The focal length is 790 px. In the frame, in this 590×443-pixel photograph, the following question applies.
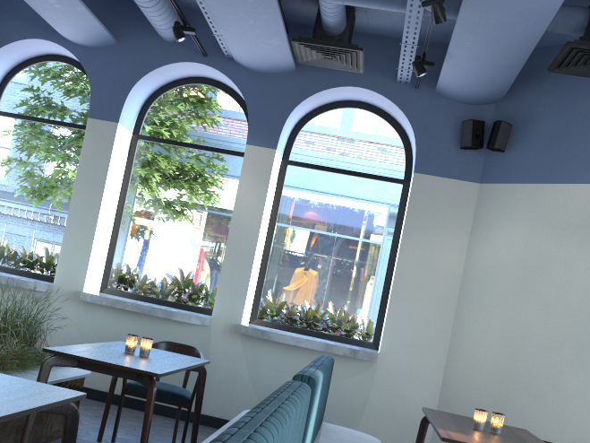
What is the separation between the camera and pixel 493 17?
5418mm

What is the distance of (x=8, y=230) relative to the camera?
8.24m

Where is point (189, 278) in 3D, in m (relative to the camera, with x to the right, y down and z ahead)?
(-1.07, 0.58, 8.00)

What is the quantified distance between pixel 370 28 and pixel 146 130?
2.50m

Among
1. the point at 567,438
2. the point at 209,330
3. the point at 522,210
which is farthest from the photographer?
the point at 209,330

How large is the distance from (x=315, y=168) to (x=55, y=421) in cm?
377

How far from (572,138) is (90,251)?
4.45 m

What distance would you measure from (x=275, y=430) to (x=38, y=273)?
21.7 ft

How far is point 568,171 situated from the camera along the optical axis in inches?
264

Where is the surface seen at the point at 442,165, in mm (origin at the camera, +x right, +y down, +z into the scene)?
(1343, -507, 7417)

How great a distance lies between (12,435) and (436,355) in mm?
3923

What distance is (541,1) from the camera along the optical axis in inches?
200

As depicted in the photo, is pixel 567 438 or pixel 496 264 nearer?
pixel 567 438

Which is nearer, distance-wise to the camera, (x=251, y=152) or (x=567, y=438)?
(x=567, y=438)

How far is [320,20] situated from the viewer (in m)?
6.91

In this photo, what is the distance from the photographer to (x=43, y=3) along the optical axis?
6767mm

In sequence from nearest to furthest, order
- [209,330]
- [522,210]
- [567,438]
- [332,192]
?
[567,438]
[522,210]
[209,330]
[332,192]

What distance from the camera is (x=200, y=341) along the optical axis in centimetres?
741

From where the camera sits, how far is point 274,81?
7.66 metres

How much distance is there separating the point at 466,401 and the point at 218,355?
2.26 m

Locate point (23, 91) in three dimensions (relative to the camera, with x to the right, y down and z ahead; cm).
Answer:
(-291, -139, 840)

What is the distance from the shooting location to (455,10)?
236 inches

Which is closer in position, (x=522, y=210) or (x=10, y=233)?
(x=522, y=210)
